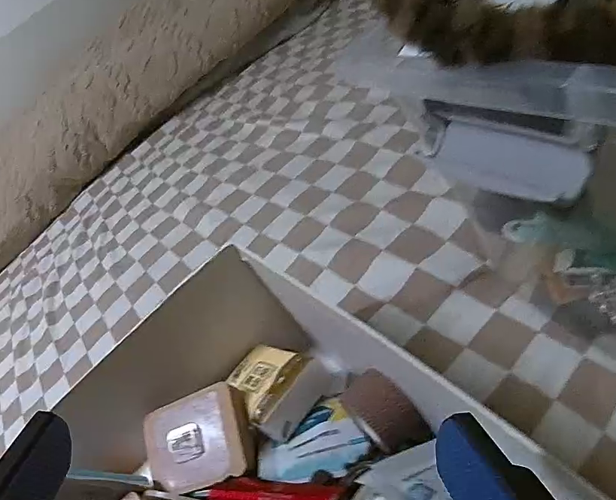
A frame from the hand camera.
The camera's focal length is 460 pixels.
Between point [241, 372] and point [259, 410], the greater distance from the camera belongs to point [241, 372].
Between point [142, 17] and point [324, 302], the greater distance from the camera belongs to point [142, 17].
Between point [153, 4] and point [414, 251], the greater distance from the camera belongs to point [153, 4].
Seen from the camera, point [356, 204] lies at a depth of 45.3 centimetres.
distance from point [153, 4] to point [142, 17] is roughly 4.9 centimetres
